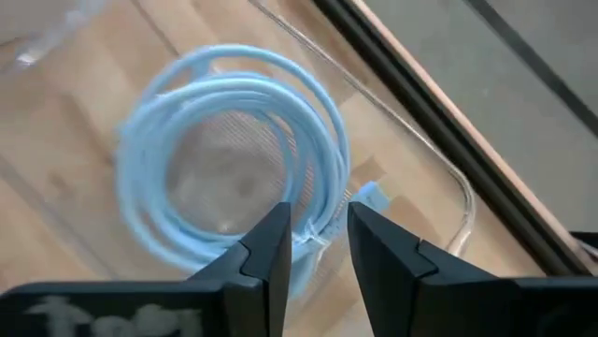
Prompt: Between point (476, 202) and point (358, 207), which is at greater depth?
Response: Point (476, 202).

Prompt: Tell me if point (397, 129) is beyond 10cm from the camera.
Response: Yep.

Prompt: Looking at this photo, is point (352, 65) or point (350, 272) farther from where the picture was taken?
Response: Point (352, 65).

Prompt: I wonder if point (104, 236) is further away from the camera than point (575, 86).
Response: Nope.

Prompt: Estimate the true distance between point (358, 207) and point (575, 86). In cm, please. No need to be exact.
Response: ~182cm.

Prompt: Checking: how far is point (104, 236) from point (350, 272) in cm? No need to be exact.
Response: ~20cm.

